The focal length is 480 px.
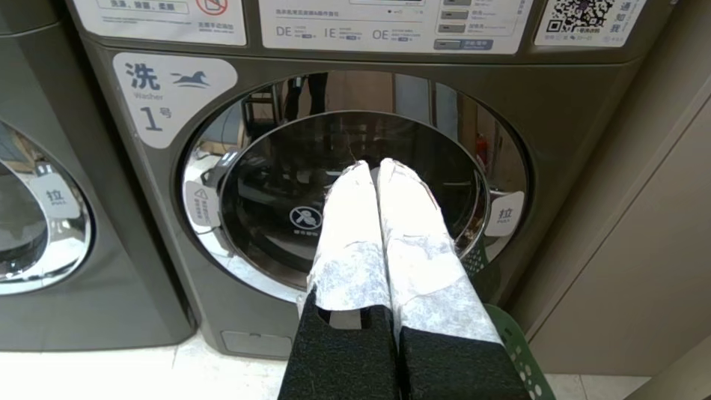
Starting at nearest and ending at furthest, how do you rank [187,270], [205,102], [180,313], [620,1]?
[620,1]
[205,102]
[187,270]
[180,313]

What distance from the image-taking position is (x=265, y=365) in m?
1.187

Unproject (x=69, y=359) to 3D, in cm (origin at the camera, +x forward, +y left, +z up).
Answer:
(116.2, 70.1, -39.1)

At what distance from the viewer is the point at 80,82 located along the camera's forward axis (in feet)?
2.081

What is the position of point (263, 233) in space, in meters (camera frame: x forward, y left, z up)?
(0.809, 0.154, -0.055)

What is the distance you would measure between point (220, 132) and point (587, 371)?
1068 mm

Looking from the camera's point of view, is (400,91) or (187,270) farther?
(187,270)

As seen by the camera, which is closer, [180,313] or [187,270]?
[187,270]

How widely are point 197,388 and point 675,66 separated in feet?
3.649

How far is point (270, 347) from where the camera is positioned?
3.721ft

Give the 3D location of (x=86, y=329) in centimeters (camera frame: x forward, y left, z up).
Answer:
(108.9, 61.6, -29.5)

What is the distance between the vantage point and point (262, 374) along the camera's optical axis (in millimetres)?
1173

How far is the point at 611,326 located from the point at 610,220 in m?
0.365

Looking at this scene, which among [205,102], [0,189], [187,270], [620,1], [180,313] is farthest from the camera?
[180,313]

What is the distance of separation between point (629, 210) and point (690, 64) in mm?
241

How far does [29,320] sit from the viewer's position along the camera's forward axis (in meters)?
1.041

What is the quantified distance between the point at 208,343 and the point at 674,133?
40.18 inches

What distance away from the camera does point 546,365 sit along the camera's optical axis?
1.182 m

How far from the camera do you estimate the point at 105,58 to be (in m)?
0.558

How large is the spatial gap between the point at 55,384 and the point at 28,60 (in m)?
0.869

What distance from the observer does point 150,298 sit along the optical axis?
3.352 ft

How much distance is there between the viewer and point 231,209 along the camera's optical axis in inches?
29.73

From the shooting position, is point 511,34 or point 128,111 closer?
point 511,34
